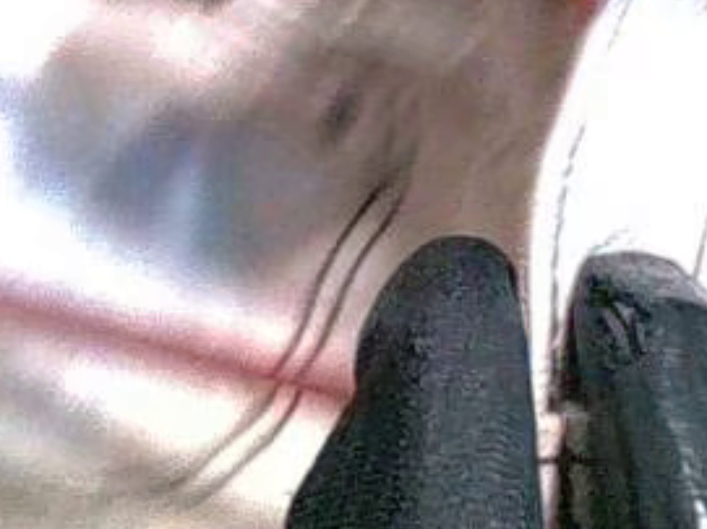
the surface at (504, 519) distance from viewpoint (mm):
63
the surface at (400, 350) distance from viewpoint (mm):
77
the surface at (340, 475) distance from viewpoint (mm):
70
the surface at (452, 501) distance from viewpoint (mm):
63
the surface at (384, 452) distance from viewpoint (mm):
69
